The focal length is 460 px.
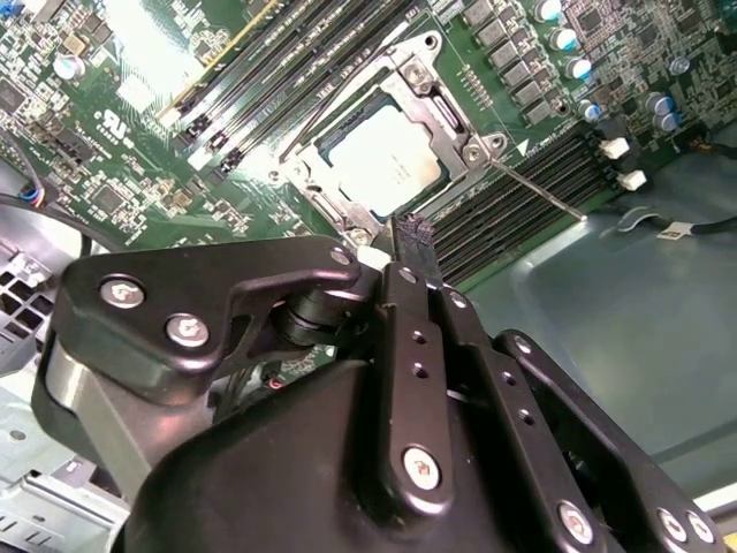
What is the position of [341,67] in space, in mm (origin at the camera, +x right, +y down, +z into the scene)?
(-11, -90, 197)

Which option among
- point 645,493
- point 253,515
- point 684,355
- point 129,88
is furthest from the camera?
point 129,88

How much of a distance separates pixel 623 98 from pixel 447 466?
20.7cm

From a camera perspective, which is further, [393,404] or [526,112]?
[526,112]

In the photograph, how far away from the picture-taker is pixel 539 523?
0.065 m

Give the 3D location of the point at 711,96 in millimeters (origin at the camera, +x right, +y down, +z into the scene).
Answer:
(159, -82, 208)

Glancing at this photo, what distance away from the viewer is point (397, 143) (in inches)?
8.25

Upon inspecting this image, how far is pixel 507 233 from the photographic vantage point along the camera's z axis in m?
0.241

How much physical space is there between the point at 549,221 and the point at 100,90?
22.5 centimetres

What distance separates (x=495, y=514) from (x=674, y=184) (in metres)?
0.207

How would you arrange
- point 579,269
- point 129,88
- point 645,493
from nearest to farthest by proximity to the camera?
point 645,493, point 129,88, point 579,269

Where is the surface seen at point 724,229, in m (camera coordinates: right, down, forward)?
(0.144, -0.018, 0.182)

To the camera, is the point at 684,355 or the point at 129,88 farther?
the point at 129,88

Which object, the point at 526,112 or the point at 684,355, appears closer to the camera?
the point at 684,355

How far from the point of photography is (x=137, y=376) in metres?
0.069

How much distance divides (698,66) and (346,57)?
0.157 metres

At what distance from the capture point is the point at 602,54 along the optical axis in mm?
198

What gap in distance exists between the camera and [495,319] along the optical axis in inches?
9.22

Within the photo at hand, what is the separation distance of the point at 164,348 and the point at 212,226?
0.181 m

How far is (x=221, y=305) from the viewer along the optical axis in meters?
0.081

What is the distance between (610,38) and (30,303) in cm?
32.5

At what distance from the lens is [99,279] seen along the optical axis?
0.073 m

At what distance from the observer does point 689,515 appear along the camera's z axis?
0.083m
